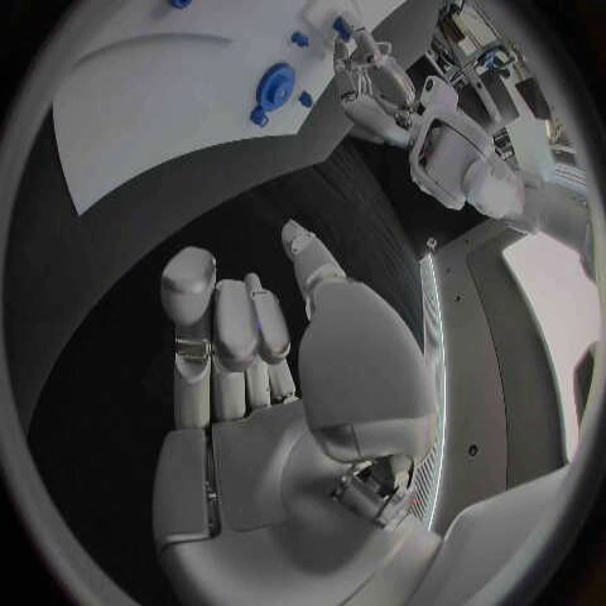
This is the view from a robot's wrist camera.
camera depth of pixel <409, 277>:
76.9 in
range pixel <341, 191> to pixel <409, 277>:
53.5 in
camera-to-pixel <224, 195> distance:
11.8 in
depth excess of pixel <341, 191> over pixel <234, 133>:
44.8 in
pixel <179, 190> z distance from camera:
7.4 in
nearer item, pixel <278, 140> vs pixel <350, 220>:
Pixel <278, 140>
